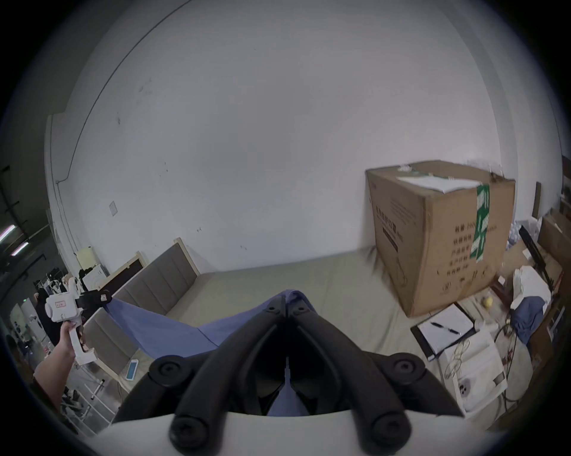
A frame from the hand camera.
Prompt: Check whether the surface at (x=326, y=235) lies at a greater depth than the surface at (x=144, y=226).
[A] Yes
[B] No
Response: [B] No

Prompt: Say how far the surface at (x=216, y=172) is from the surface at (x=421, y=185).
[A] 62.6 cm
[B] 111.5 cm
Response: [B] 111.5 cm

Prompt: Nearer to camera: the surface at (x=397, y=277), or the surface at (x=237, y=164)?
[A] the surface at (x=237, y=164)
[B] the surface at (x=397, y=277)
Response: [B] the surface at (x=397, y=277)

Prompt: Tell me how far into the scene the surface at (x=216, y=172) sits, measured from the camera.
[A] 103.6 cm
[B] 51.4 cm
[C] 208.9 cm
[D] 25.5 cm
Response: [A] 103.6 cm

